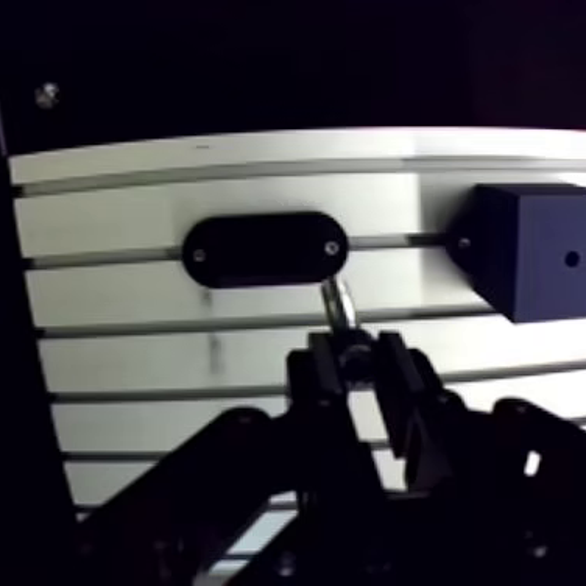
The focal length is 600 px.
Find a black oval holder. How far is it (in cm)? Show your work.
Location: (264, 250)
Endpoints: (179, 254), (349, 245)
Span in pixels = sqrt((349 - 179)^2 + (254 - 245)^2) = 170 px
True span ≈ 10.6 cm
Distance = focal length * true span / span in pixels = 600 * 10.6 / 170 = 37.4 cm
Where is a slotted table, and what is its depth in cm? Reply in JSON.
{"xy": [139, 359], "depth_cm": 40.5}
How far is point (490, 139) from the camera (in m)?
0.359
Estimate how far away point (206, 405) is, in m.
0.414
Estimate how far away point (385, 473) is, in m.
0.429
